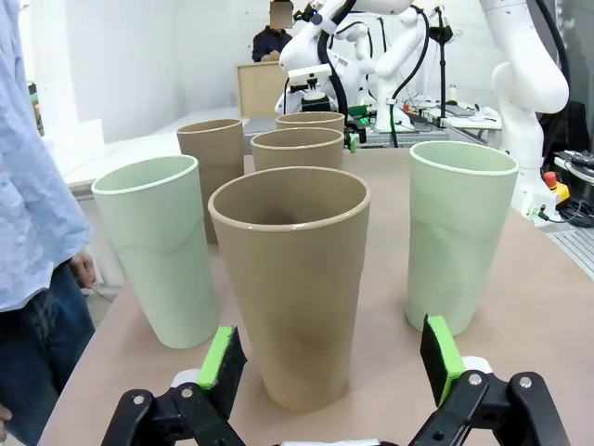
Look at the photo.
Prompt: Work out how far the pale green cup at x=462, y=183 is from the camera's viewpoint.
A. 44.0 cm
B. 20.4 cm
Response: B.

Prompt: For a 5 cm opening, is the tan cup at x=291, y=329 narrow enough?
A. Yes
B. No
Response: B.

Prompt: What distance is the tan cup at x=291, y=329 from the camera at?
A. 18.6 cm
B. 53.9 cm
C. 91.8 cm
D. 31.7 cm
Response: A.

